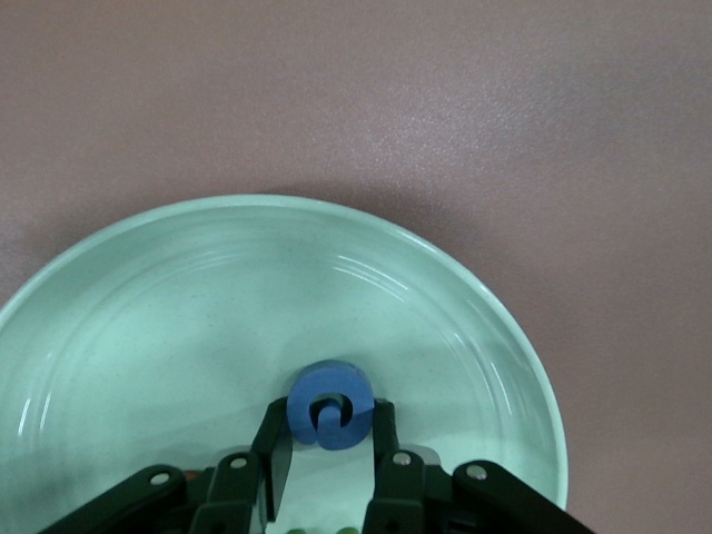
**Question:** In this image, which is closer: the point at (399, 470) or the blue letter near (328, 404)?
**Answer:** The point at (399, 470)

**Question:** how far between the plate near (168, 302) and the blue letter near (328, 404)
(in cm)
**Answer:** About 6.5 cm

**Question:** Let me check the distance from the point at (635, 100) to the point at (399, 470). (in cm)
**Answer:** About 14.3 cm

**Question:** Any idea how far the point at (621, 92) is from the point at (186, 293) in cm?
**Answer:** About 16.3 cm

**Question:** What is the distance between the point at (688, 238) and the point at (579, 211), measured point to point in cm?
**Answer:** About 4.2 cm

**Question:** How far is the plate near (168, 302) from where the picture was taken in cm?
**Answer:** About 14.7 cm

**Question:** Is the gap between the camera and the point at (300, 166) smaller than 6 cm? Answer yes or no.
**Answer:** No

